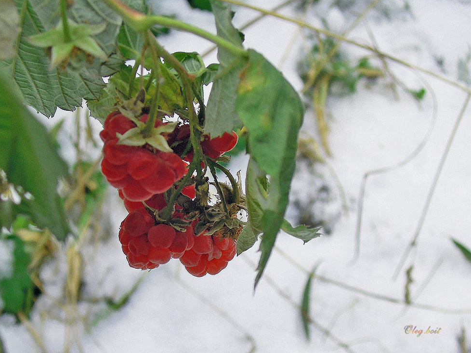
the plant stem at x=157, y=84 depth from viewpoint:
14.8 centimetres
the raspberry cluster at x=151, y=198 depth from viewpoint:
18.3 centimetres
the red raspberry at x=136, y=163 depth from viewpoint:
15.9 centimetres
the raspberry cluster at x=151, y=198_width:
3.6 centimetres
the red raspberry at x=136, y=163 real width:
2.0 centimetres
